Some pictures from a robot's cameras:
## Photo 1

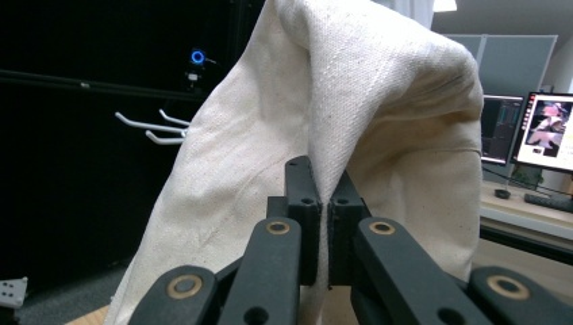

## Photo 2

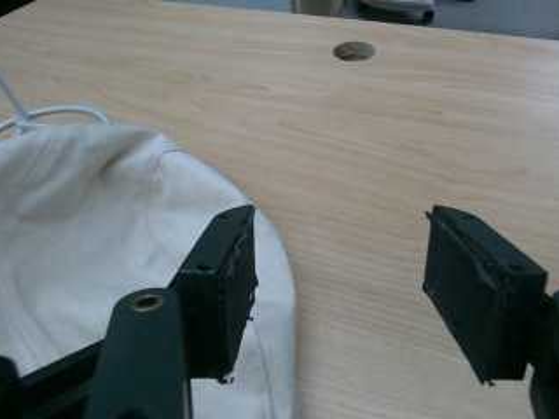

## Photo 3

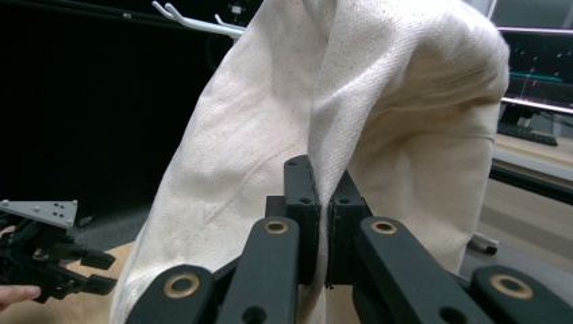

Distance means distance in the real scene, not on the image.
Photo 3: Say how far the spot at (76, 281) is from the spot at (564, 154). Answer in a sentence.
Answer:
The actual distance between the spot at (76, 281) and the spot at (564, 154) is close to 1.560 metres.
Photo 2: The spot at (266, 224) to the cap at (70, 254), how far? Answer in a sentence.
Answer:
The estimated distance from the cap at (70, 254) to the spot at (266, 224) is 0.124 metres.
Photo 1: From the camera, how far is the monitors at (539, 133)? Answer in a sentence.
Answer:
Relative to the camera, the monitors at (539, 133) sit at a depth of 1.334 metres.
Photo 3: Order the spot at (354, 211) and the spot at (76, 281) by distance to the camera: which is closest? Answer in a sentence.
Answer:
Between the spot at (76, 281) and the spot at (354, 211), the nearer to the camera turns out to be the spot at (354, 211).
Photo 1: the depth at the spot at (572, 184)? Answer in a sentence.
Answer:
Measured from the camera, the spot at (572, 184) is 1.442 metres away.
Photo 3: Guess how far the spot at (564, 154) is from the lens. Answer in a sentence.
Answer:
Measured from the camera, the spot at (564, 154) is 1.136 metres away.
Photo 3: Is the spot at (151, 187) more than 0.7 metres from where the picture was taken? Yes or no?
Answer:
Yes
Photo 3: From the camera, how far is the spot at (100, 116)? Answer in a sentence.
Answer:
The distance from the camera to the spot at (100, 116) is 1.206 metres.
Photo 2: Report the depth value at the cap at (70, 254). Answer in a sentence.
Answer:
In camera coordinates, the cap at (70, 254) has a depth of 0.247 metres.
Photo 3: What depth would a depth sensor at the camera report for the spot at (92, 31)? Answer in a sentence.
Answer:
The camera sees the spot at (92, 31) at a depth of 1.053 metres.
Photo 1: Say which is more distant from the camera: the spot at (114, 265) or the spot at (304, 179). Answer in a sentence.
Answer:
Comparing the spot at (114, 265) with the spot at (304, 179), the object at greater depth is the spot at (114, 265).
